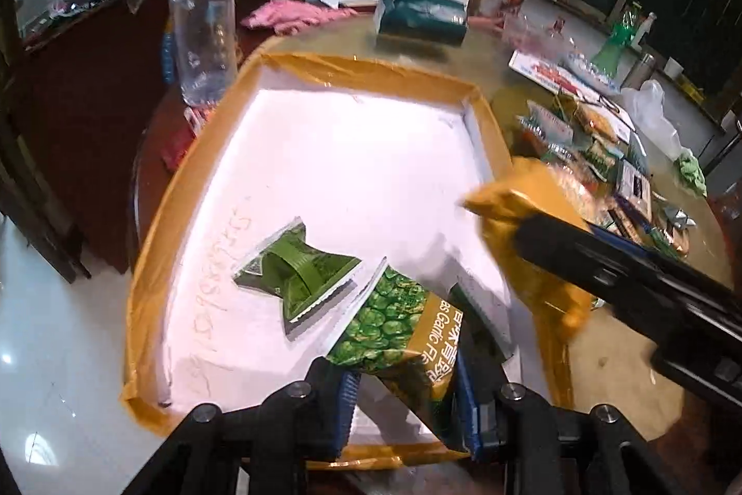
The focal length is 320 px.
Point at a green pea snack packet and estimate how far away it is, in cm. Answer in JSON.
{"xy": [397, 333], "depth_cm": 10.2}
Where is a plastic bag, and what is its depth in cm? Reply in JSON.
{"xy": [645, 106], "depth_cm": 52.3}
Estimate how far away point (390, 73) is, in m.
0.277
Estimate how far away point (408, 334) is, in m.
0.101
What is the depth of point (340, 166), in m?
0.234
